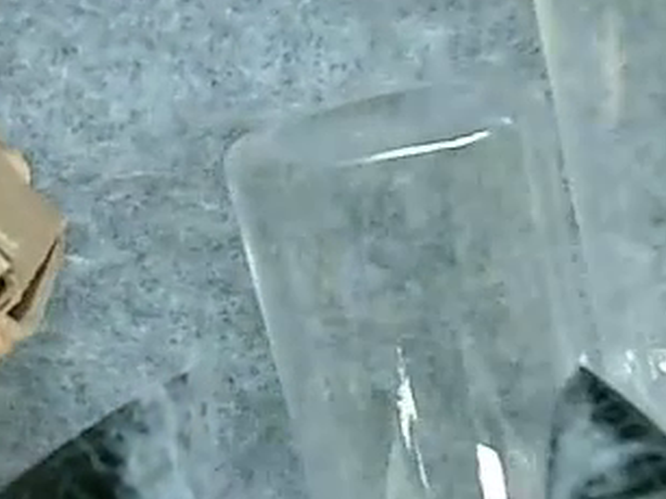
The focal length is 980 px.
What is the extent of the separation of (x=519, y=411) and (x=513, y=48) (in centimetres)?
5.4

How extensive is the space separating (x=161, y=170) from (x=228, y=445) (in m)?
0.047

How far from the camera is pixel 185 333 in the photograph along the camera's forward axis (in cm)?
15.2

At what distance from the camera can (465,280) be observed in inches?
6.13

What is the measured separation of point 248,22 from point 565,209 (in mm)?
57

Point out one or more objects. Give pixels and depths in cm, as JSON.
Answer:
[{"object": "bare bottle", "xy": [408, 391], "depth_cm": 15.7}]

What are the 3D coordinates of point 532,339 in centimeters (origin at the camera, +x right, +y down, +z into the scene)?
(3.1, 1.4, 15.8)

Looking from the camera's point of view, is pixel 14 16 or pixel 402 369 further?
pixel 402 369

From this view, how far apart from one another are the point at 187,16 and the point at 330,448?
72 mm

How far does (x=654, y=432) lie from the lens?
0.106m

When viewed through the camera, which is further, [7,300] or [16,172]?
[16,172]

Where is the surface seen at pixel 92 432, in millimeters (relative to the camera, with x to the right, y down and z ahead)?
(-28, 21, 112)

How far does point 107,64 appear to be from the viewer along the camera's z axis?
0.460ft

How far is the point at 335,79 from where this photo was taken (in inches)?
5.76

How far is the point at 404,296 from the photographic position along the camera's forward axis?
0.510ft

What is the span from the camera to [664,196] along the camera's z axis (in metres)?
0.159

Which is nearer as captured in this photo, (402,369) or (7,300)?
(7,300)

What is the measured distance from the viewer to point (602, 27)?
0.151 meters
